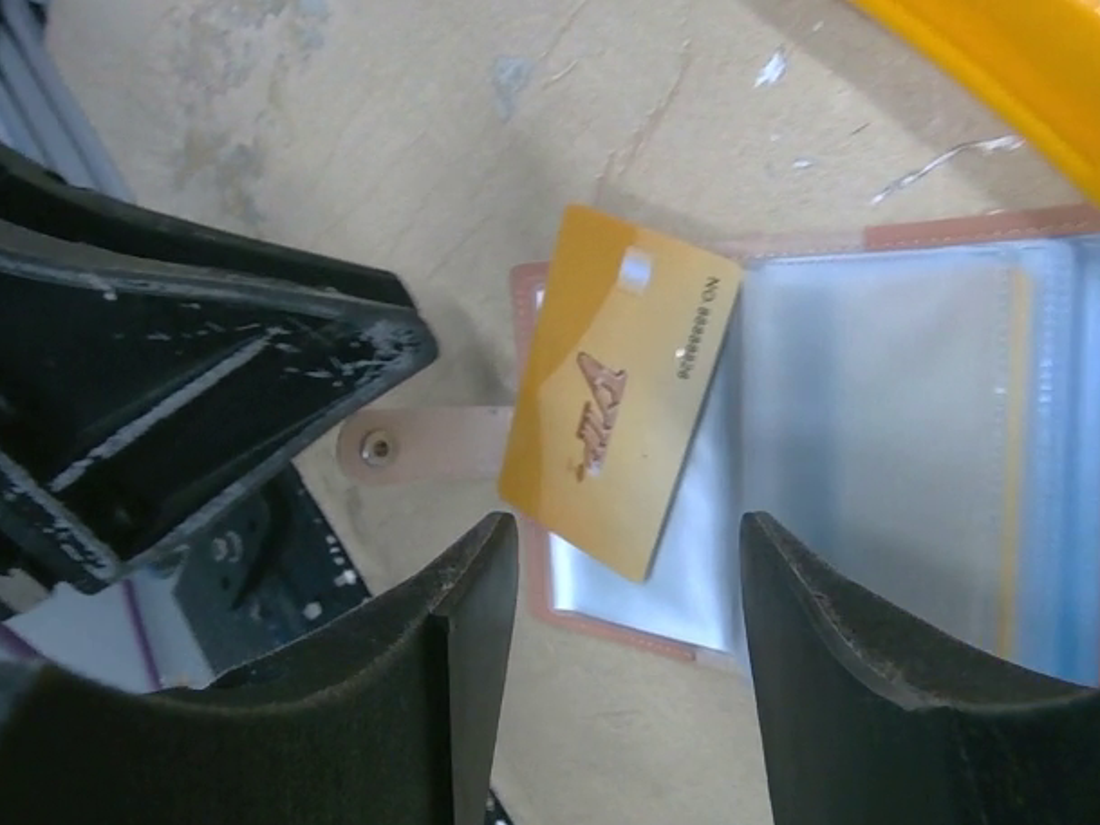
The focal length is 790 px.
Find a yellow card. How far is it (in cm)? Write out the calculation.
Pixel: (640, 296)
Endpoints: (560, 535), (658, 233)
Apparent span = √((658 − 560)² + (535 − 233)²) = 318 px
Real span ≈ 8.6 cm
Depth = focal length × real span / apparent span = 790 × 8.6 / 318 = 21.4 cm
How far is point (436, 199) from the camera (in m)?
0.247
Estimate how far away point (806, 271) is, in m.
0.174
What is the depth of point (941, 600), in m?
0.164
